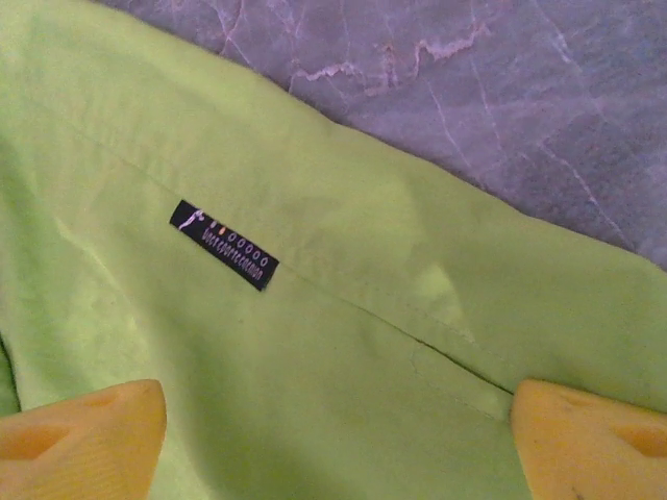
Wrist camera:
**Question:** Would you say the surface at (615, 208) is behind the surface at (321, 485), depth-wise, from the camera's view? Reply YES or NO.
**Answer:** NO.

**Question:** What's the distance from my viewpoint to the surface at (265, 134) in centimetres?
**Answer:** About 11.2cm.

**Question:** what is distance of the surface at (71, 377) to the camera
Answer in centimetres.
**Answer:** About 16.2cm.

**Question:** depth of the surface at (499, 90)
Answer in centimetres.
**Answer:** About 8.7cm.

**Question:** For the surface at (301, 21) and the surface at (594, 423), which is farther from the camera?
**Answer:** The surface at (301, 21).

**Question:** What distance separates the surface at (301, 21) from the surface at (71, 377) in centimetres?
**Answer:** About 15.8cm.

